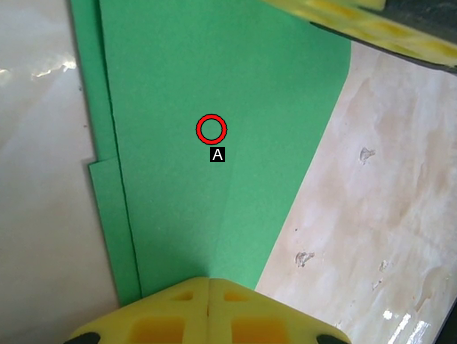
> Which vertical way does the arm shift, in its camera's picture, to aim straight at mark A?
up
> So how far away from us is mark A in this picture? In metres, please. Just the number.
0.09
